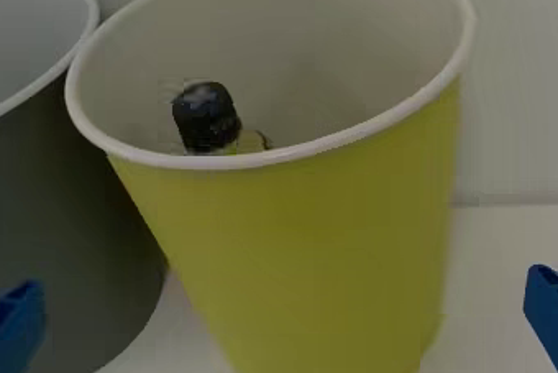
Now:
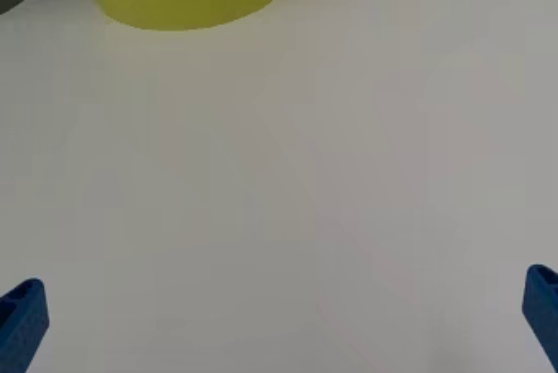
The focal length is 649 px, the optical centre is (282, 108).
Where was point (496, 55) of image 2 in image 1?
out of view
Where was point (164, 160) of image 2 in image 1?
out of view
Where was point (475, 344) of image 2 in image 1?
out of view
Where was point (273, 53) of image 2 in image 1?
out of view
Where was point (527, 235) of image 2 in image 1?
out of view
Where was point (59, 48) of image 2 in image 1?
out of view
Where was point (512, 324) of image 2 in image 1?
out of view
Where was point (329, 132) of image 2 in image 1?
out of view
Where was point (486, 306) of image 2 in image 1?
out of view
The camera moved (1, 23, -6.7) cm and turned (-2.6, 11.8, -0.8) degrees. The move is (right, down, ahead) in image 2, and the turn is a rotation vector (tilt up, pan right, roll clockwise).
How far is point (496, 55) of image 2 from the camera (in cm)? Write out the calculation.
Same point in image 1: out of view, so can't triangulate
Depth by eye ≈ 43.3 cm
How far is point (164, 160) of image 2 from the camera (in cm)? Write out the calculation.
Same point in image 1: out of view, so can't triangulate
Depth by eye ≈ 36.7 cm
